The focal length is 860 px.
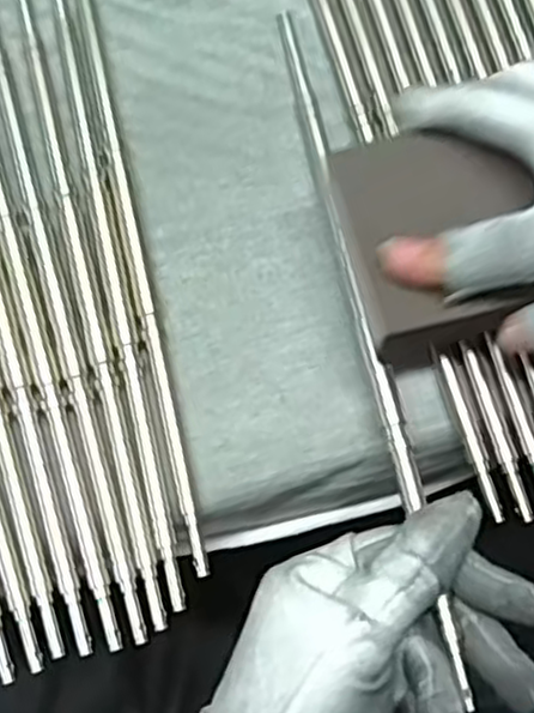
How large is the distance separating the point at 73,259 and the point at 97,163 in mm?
39

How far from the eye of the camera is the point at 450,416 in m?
0.310

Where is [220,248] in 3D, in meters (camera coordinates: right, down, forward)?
(-0.018, -0.040, 0.325)

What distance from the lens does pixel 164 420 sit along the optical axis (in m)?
0.299

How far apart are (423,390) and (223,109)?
5.24 inches

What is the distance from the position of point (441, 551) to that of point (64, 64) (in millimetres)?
230

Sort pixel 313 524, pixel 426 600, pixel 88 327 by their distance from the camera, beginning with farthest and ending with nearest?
pixel 313 524 → pixel 88 327 → pixel 426 600

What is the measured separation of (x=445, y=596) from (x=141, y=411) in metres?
0.119

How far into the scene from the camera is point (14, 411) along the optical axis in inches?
11.58

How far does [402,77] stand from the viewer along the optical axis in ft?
1.128

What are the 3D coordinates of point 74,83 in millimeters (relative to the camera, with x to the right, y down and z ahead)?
(-75, -104, 335)

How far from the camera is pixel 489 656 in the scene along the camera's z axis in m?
0.259

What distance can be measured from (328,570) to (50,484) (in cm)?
9.9

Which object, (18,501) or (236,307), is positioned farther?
(236,307)

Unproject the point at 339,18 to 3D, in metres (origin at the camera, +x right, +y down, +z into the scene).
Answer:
(0.028, -0.132, 0.351)

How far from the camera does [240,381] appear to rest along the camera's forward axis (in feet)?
1.017

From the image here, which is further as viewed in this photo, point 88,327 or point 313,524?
point 313,524

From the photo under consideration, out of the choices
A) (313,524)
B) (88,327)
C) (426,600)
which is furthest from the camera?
(313,524)

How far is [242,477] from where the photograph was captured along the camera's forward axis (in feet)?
0.979

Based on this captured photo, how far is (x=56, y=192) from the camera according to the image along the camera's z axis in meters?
0.320

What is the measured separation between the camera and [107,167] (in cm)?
32.3

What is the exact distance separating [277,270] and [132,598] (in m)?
0.130
